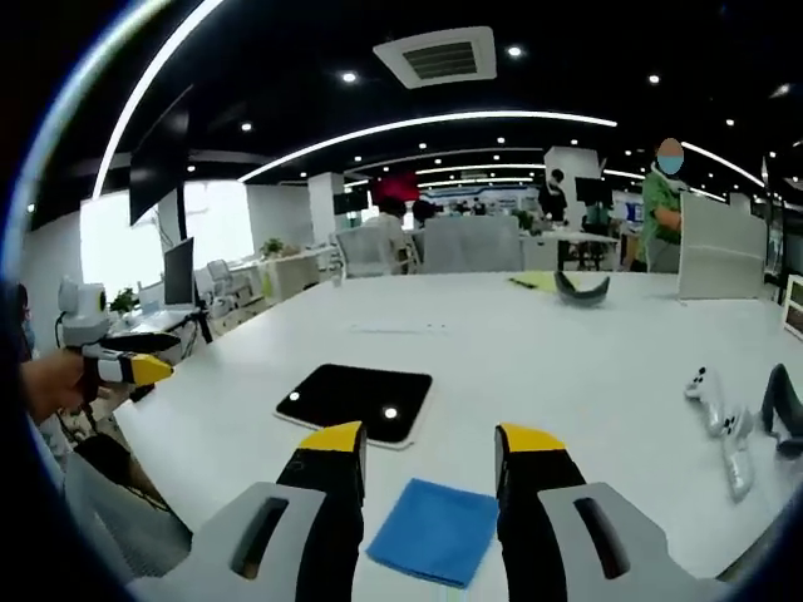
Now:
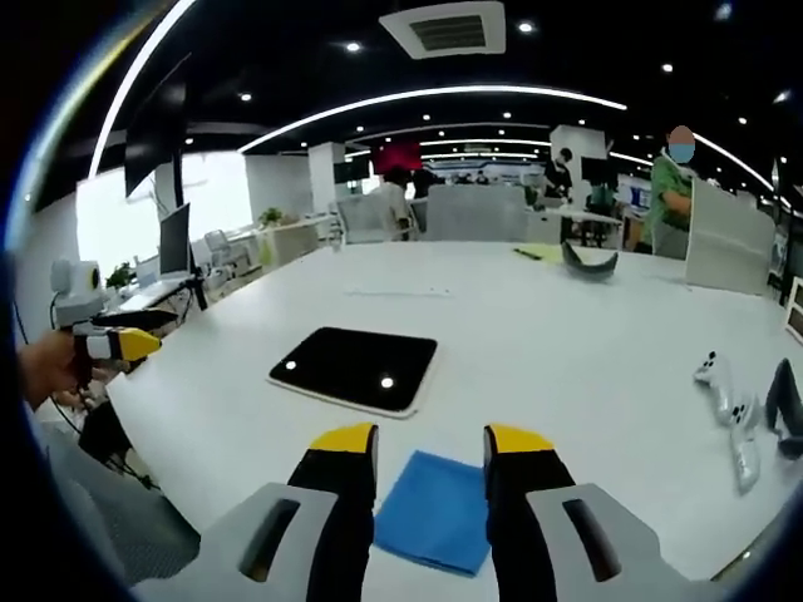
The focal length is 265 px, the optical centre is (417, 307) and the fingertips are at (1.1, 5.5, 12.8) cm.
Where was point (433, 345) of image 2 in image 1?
[428, 380]
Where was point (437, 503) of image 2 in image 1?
[432, 525]
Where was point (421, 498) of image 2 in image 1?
[418, 521]
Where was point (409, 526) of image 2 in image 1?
[407, 544]
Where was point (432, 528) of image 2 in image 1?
[428, 547]
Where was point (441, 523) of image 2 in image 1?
[436, 542]
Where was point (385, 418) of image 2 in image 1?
[383, 449]
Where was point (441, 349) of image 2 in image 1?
[435, 383]
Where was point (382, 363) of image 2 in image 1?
[380, 397]
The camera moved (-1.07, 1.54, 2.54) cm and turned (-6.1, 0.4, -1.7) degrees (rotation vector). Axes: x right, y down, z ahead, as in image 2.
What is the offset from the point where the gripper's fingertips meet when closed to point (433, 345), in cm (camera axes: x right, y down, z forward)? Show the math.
Match in image 1: (428, 380)
Lens distortion: small
Without the rotation = (428, 380) rotated by (6.1, -0.4, 1.7) degrees = (424, 351)
Shift in x = 424 − 433 = -9 px, too small to triangulate
Depth by eye ≈ 39.5 cm
Right of the camera = (x − centre x) × depth / focal length = (433 − 417) × 39.5 / 265 = 2.4 cm
Down from the camera = (y − centre y) × depth / focal length = (345 − 307) × 39.5 / 265 = 5.7 cm
Offset = (right, down, depth) − fingertips = (2.4, 5.7, 39.5) − (1.1, 5.5, 12.8) = (1.3, 0.2, 26.7) cm
Between the fingers? no
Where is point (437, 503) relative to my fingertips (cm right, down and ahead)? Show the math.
Match in image 1: (432, 525)
Lens distortion: too large to triangulate
Depth by eye ≈ 17.8 cm
Right of the camera ≈ 1.7 cm
Down from the camera ≈ 16.5 cm
Offset = (right, down, depth) − fingertips = (1.7, 16.5, 17.8) − (1.1, 5.5, 12.8) = (0.6, 11.0, 5.0) cm
Between the fingers? no
